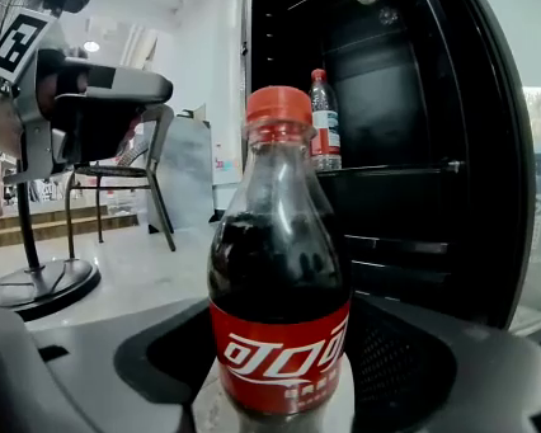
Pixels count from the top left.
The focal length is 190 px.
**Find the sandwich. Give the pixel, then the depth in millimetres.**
I can't spot any sandwich.

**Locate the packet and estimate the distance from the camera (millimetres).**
I'd need a view that shows the packet, and this one doesn't.

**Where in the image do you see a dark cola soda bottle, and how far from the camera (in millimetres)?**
(280,319), 57mm

